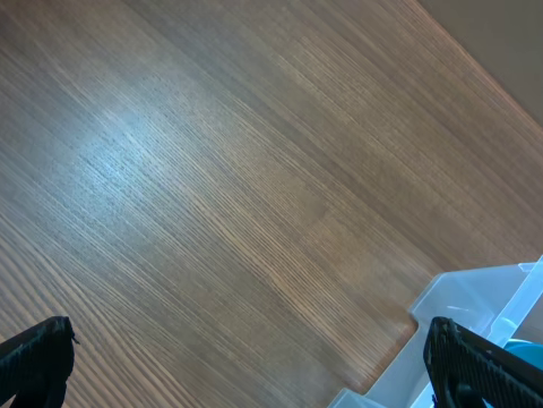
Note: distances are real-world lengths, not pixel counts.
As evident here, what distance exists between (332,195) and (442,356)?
309 millimetres

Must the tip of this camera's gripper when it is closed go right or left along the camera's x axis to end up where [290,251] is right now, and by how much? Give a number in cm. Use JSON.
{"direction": "right", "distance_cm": 2.4}

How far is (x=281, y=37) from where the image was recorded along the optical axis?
0.412m

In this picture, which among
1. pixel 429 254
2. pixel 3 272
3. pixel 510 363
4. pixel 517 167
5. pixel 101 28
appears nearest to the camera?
pixel 510 363

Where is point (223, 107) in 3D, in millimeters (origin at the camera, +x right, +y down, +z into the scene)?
(-51, -101, 382)

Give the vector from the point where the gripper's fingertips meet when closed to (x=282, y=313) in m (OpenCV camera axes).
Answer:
(0.016, 0.073, 0.265)

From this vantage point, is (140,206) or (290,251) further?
(290,251)

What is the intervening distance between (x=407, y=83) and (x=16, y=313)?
47.0 centimetres

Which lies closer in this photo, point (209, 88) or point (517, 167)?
point (209, 88)

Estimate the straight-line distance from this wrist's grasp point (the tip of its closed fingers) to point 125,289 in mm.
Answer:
271

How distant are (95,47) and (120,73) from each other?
0.121 ft

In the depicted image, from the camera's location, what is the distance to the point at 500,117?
18.29 inches

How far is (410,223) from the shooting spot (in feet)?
1.345

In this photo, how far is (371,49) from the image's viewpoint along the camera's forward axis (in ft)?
1.437

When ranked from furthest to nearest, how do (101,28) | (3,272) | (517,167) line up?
(517,167), (101,28), (3,272)

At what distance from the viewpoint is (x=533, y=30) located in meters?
0.499

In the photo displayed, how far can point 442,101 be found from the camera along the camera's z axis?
17.66 inches

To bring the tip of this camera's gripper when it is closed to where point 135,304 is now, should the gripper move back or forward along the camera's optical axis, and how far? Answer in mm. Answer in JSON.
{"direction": "forward", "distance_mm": 235}

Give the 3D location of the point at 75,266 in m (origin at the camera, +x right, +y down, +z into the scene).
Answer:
(-0.178, 0.057, 0.323)

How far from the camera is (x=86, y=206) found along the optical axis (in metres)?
0.334

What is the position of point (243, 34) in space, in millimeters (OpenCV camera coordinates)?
(-31, -186, 403)

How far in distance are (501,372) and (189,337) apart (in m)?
0.306

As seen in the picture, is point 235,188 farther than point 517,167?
No

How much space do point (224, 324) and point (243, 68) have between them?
26.5 cm

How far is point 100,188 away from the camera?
1.113ft

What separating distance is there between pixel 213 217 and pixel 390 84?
26.0 cm

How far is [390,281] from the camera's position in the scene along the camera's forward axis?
0.393 m
